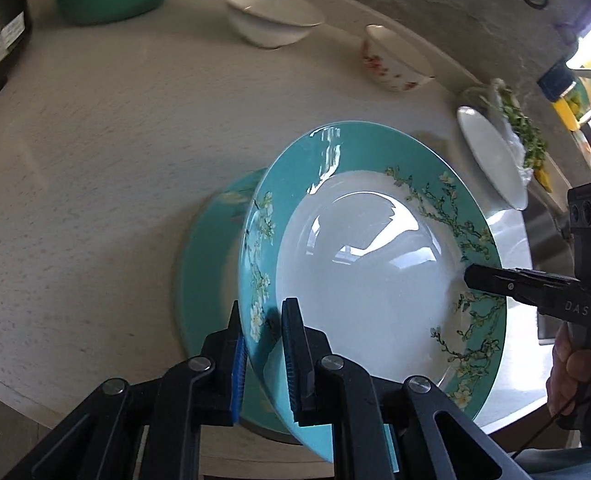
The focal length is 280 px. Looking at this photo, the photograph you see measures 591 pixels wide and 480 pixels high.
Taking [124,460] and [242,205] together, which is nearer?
[124,460]

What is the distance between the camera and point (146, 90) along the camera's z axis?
8.09 inches

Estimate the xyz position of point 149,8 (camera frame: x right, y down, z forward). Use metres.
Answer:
(-0.181, -0.304, 0.241)

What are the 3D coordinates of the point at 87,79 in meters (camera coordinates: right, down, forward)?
(-0.197, -0.158, 0.187)

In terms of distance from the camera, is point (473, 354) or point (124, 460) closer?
point (124, 460)

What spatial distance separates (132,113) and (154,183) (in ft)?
0.253

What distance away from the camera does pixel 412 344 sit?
0.163 metres

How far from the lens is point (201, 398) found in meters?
0.065

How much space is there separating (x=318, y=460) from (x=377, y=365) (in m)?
0.089

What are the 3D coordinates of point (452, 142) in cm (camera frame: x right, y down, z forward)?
(20.4, -12.3, 30.9)

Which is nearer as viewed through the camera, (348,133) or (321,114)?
(348,133)

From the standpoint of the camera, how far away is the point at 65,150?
0.161m

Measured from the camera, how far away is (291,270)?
141mm

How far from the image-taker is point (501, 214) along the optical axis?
353 mm

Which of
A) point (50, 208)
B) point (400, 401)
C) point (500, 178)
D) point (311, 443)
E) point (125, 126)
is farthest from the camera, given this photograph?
point (500, 178)

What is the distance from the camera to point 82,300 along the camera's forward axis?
13.9cm

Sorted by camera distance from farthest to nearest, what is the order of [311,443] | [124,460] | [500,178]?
[500,178] > [311,443] > [124,460]

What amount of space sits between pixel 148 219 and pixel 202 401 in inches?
5.65

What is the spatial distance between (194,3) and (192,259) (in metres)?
0.379

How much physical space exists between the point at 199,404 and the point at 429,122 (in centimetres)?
42.0

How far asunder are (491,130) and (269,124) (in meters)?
0.336

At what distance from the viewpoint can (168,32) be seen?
243 mm

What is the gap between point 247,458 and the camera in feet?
0.471
